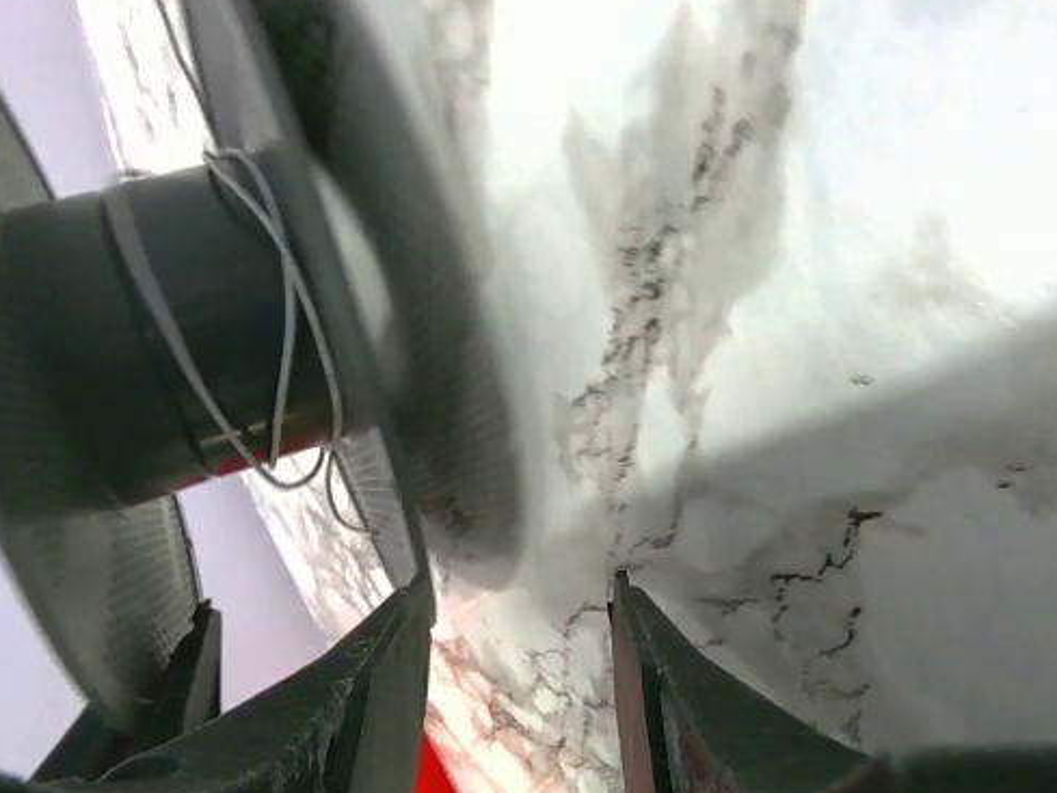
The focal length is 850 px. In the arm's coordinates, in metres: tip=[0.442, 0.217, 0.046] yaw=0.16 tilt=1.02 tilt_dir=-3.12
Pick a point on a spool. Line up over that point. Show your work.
Spool: at (141, 342)
Where the gripper would land: (644, 548)
Gap right in the picture ≈ -0.107 m
Gap up in the picture ≈ 0.011 m
Picture right, in the arm's axes = (cos(yaw), sin(yaw)) = (cos(0.16), sin(0.16)) = (0.987, 0.159)
Picture up, in the arm's axes = (-sin(yaw), cos(yaw)) = (-0.159, 0.987)
Move = gap right × picture right + gap up × picture up = -0.107 × (0.987, 0.159) + 0.011 × (-0.159, 0.987) = (-0.107, -0.006) m
Goal = tip + move = (0.442, 0.217) + (-0.107, -0.006) = (0.335, 0.211) m
Length of the move = √((-0.107)² + (-0.006)²) = 0.107 m
Lined up already (within 0.02 m)? 0.107 ≥ 0.02, so no
